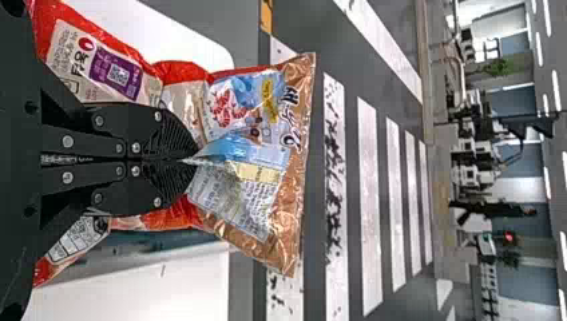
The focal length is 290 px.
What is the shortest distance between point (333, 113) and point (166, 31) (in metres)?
2.27

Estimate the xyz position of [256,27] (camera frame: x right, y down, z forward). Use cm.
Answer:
(-17.5, -83.8, 183.6)

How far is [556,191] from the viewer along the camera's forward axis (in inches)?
377.29

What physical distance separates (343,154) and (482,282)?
1345.9 centimetres

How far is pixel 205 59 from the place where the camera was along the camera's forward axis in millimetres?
557

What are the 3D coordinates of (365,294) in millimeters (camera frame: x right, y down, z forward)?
(829, 1374, 2915)

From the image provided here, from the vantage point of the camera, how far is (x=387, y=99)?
12.962ft

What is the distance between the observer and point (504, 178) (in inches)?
484.98

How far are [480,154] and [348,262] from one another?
296.75 inches

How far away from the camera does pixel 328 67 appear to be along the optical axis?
103.43 inches

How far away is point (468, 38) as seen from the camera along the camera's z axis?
11183 millimetres

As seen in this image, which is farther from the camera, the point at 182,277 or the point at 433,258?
the point at 433,258

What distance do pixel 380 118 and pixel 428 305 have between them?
3.55m

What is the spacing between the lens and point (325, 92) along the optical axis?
2.56 metres

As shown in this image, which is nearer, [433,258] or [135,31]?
[135,31]

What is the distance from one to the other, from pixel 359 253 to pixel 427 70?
4704 mm

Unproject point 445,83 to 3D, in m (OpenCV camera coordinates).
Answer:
(4.675, -2.180, 8.301)

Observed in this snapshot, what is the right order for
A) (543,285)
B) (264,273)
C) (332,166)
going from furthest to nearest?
(543,285)
(332,166)
(264,273)

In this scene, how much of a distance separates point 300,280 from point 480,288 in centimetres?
1351.0

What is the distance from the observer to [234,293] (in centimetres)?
154.5

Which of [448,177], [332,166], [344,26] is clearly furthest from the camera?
[448,177]

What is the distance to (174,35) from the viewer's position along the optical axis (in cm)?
50.8

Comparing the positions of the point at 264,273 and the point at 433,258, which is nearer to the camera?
the point at 264,273
